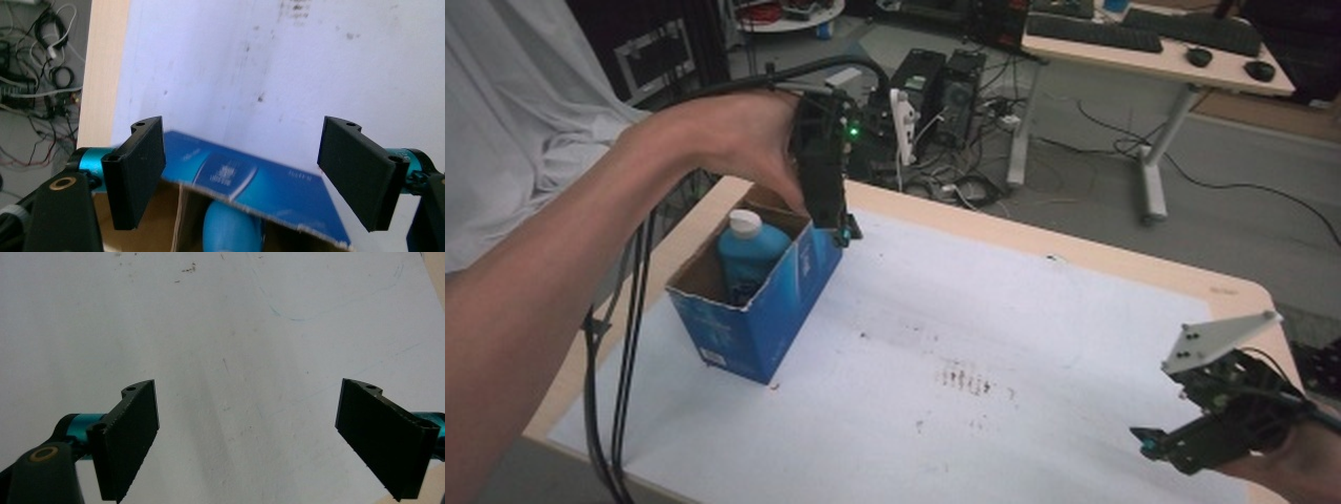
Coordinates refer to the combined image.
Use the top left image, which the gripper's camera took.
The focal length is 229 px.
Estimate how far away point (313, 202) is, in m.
0.24
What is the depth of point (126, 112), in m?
0.40
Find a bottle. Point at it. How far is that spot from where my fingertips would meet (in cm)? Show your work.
Where the fingertips would meet: pixel (242, 141), depth ≈ 11.4 cm
Bottle: pixel (231, 225), depth ≈ 20.8 cm
Forward = object depth − fingertip depth = 20.8 − 11.4 = 9.4 cm
Right of the fingertips ≈ -0.2 cm
Down from the fingertips ≈ 8.3 cm
Straight-line distance = √(forward² + right² + down²) = √(9.4² + (-0.2)² + 8.3²) = 12.5 cm
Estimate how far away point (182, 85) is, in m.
0.37
